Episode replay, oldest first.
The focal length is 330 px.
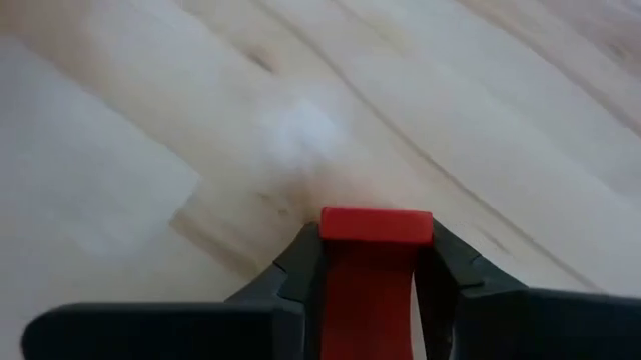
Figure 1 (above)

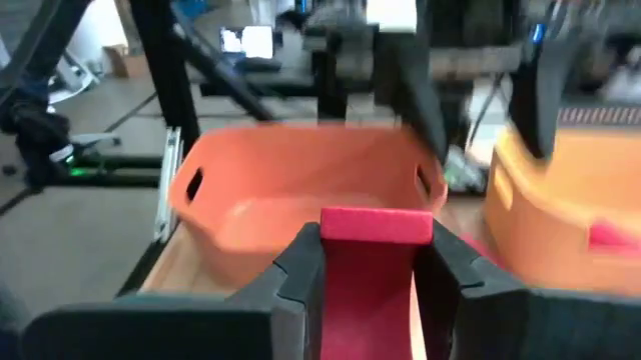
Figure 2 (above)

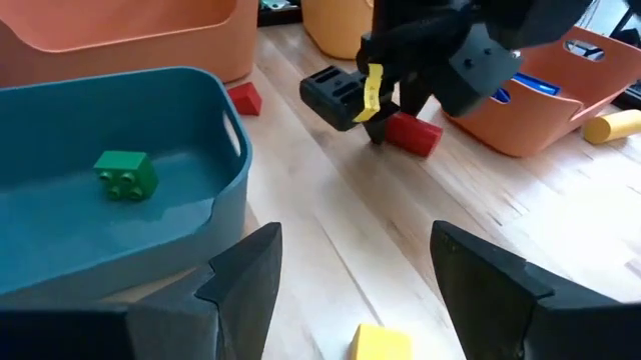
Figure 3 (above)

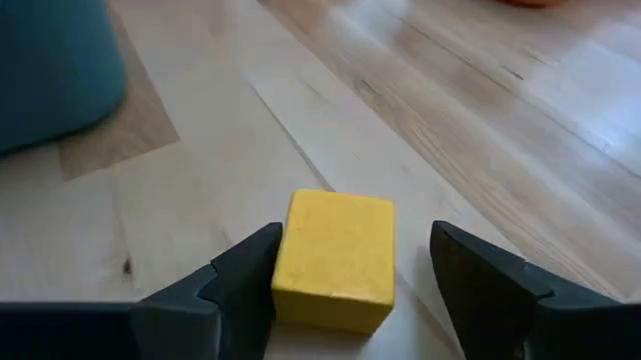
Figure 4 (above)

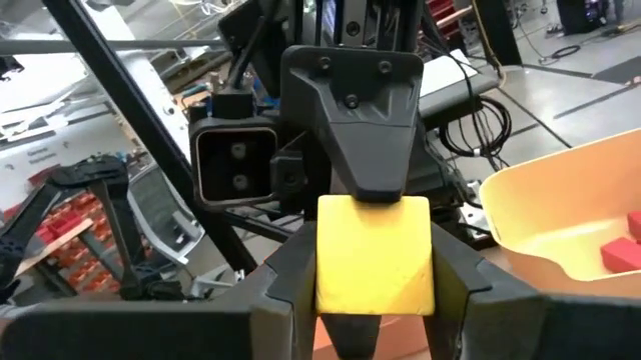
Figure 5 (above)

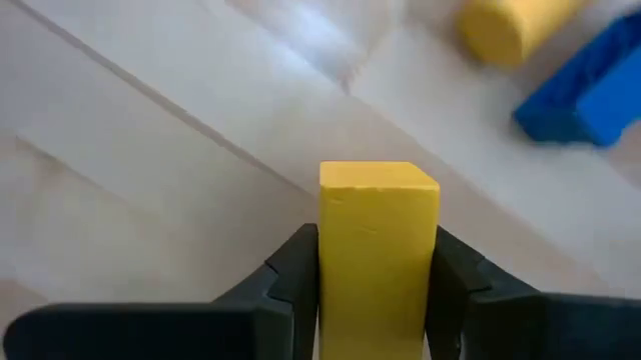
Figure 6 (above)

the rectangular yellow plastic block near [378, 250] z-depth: 3.2 in
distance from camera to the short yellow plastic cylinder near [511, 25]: 4.3 in
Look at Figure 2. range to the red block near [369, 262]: 3.7 in
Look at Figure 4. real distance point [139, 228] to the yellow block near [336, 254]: 3.2 in
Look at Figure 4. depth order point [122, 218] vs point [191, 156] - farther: point [191, 156]
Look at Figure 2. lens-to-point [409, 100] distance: 7.5 in
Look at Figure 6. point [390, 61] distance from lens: 5.2 in
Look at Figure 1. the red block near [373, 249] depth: 3.8 in
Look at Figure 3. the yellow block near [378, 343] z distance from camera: 6.7 in
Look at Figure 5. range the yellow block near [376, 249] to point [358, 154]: 1.2 in
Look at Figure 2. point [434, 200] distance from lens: 13.1 in
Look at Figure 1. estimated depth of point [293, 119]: 4.7 in
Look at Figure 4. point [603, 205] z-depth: 5.3 in
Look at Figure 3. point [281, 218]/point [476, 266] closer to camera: point [476, 266]
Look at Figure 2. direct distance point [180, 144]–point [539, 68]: 16.9 in
